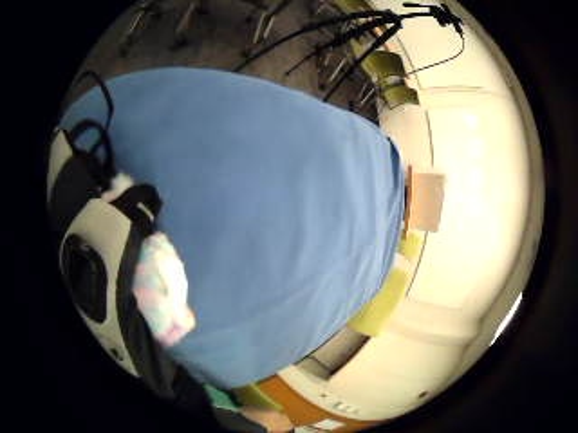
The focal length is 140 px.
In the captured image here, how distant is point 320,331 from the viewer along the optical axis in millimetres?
183

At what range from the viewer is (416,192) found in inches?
27.77

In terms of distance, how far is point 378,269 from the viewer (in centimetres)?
28.6

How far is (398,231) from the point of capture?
13.86 inches

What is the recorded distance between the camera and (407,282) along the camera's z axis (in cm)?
64.9
